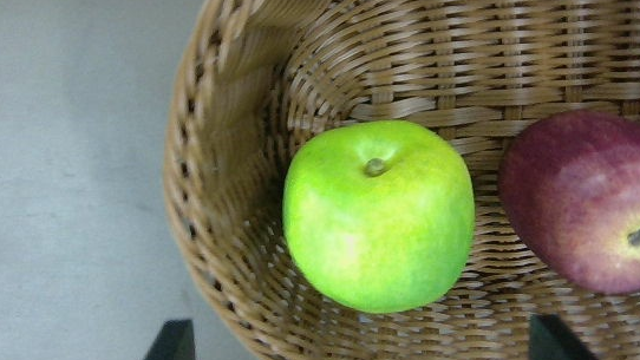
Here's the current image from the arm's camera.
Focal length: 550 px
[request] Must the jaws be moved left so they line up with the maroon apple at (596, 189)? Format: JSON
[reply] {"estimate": false}
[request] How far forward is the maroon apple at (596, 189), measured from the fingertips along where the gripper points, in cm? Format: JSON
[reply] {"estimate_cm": 6.5}
